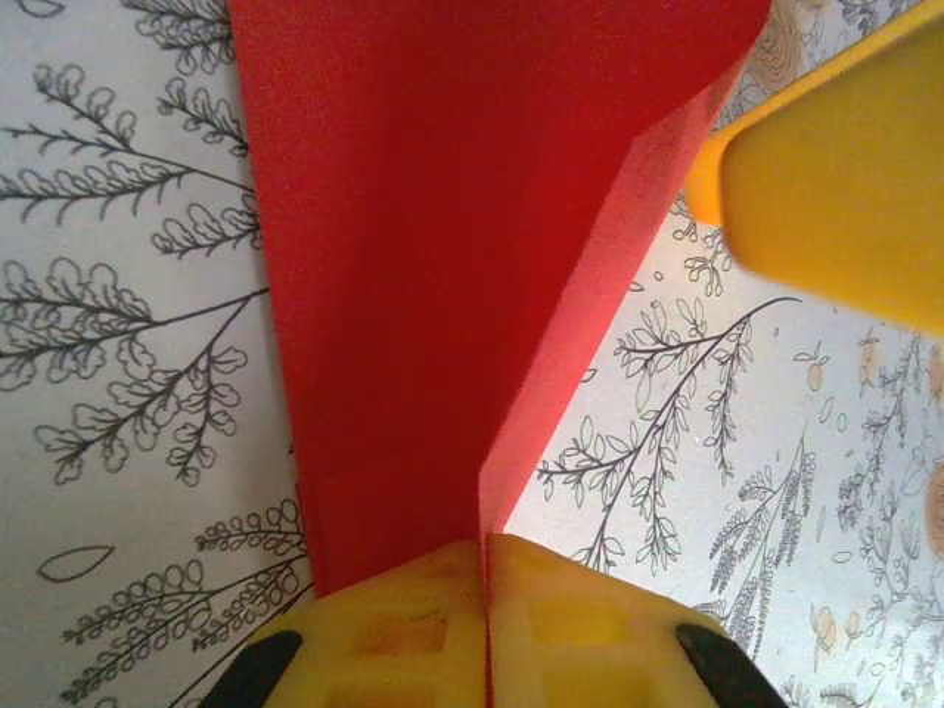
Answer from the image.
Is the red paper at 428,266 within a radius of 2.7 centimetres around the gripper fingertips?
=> no
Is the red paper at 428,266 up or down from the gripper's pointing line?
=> up
